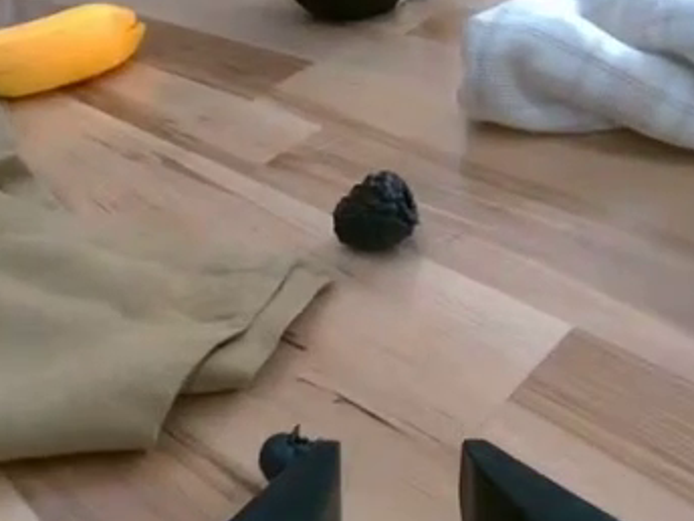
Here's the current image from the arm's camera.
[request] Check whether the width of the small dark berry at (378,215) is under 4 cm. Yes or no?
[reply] yes
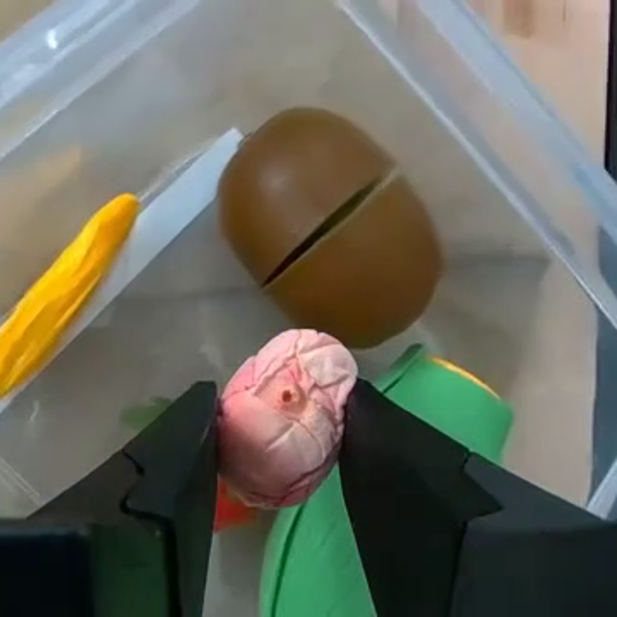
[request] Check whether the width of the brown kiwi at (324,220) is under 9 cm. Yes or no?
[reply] yes
